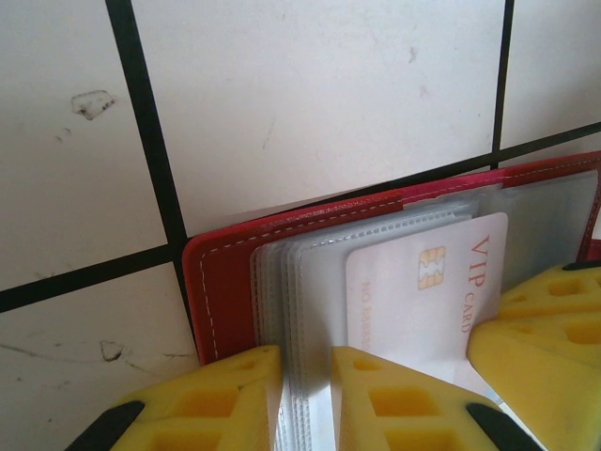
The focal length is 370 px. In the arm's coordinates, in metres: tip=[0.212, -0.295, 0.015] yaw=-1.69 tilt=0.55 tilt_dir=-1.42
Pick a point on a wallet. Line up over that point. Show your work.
Wallet: at (547, 197)
Where the gripper would land: (304, 363)
Error right in the image ≈ 0.097 m
Error up in the image ≈ 0.031 m
Image right, in the arm's axes = (cos(yaw), sin(yaw)) = (cos(-1.69), sin(-1.69)) = (-0.119, -0.993)
Image up, in the arm's axes = (-sin(yaw), cos(yaw)) = (0.993, -0.119)
Move = error right × image right + error up × image up = 0.097 × (-0.119, -0.993) + 0.031 × (0.993, -0.119) = (0.019, -0.100) m
New position = tip + move = (0.212, -0.295) + (0.019, -0.100) = (0.231, -0.395) m
Length of the move = √(0.019² + (-0.100)²) = 0.102 m
Lined up before moving (within 0.02 m)? 0.102 ≥ 0.02, so no
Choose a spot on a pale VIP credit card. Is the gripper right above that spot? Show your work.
Pale VIP credit card: at (420, 288)
Where the gripper would land: (304, 363)
Error right in the image ≈ 0.034 m
Error up in the image ≈ 0.014 m
Image right, in the arm's axes = (cos(yaw), sin(yaw)) = (cos(-1.69), sin(-1.69)) = (-0.119, -0.993)
Image up, in the arm's axes = (-sin(yaw), cos(yaw)) = (0.993, -0.119)
Move = error right × image right + error up × image up = 0.034 × (-0.119, -0.993) + 0.014 × (0.993, -0.119) = (0.010, -0.035) m
New position = tip + move = (0.212, -0.295) + (0.010, -0.035) = (0.222, -0.330) m
Length of the move = √(0.010² + (-0.035)²) = 0.036 m
Lined up (within 0.02 m)? 0.036 ≥ 0.02, so no
